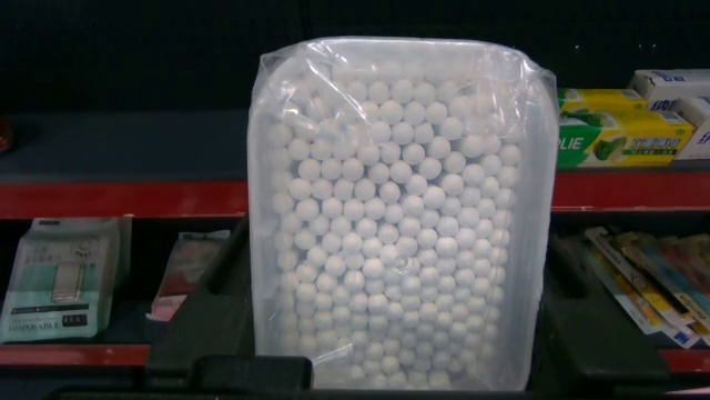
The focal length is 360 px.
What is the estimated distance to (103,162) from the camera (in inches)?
15.95

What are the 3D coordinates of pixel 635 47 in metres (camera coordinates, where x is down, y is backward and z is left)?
(-0.243, -0.580, -0.455)

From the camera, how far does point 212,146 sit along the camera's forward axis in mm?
419

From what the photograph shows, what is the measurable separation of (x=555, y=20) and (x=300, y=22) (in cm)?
39.6

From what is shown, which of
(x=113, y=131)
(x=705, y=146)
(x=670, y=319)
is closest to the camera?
(x=705, y=146)

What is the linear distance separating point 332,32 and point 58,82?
1.590 ft

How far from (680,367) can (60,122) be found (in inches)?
41.86

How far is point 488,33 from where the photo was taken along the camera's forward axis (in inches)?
22.65

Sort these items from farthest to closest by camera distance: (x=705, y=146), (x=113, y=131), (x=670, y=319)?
1. (x=670, y=319)
2. (x=113, y=131)
3. (x=705, y=146)

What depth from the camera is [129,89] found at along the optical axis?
63.2 cm

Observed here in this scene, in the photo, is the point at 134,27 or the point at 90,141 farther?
the point at 134,27

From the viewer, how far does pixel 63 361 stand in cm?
69.5

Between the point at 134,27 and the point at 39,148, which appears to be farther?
the point at 134,27

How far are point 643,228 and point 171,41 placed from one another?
1030mm

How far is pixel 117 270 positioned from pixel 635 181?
2.923 ft

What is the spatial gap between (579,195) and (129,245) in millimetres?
844

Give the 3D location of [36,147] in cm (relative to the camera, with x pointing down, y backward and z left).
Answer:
(-6.3, -44.2, 38.0)

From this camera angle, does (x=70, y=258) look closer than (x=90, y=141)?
No

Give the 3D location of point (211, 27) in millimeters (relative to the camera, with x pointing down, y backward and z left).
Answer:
(-272, -579, 221)

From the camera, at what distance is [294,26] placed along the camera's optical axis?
1.887 feet

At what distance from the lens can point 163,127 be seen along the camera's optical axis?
0.459 metres

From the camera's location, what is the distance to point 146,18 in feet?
1.884

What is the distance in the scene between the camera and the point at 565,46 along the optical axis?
0.582m
